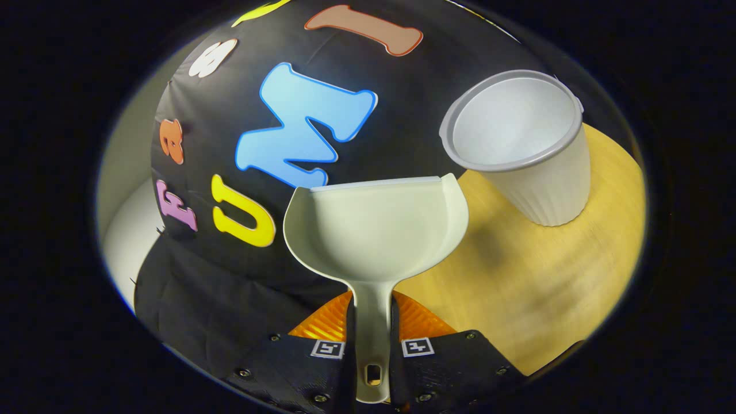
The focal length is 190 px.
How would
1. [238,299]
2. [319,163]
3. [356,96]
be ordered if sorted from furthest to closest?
1. [238,299]
2. [319,163]
3. [356,96]

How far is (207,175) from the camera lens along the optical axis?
402 mm

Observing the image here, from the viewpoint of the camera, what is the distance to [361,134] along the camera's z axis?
1.210ft

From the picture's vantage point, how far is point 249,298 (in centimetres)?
72.2

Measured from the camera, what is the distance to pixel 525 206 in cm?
22.3

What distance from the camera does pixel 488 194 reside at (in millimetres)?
350

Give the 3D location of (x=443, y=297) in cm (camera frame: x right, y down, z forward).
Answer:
(17.1, 17.6, 35.3)

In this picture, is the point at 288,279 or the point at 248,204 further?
the point at 288,279

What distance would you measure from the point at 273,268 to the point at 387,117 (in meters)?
0.713

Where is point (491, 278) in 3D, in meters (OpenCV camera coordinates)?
(0.236, 0.111, 0.279)

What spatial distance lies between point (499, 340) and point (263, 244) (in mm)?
725

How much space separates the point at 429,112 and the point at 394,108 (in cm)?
7.9

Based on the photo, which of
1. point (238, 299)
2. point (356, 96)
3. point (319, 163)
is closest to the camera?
point (356, 96)

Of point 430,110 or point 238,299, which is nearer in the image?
point 430,110

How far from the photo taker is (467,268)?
33.5cm

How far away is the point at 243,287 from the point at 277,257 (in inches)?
13.07

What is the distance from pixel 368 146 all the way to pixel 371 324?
393mm

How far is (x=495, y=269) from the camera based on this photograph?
0.912 feet

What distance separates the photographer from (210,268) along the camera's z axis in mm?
640

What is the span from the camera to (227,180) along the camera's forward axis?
421 millimetres

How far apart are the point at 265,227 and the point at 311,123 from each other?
386 mm

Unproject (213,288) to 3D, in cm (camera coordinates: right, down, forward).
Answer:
(-70.0, 33.6, 62.3)

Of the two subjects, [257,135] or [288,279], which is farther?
[288,279]
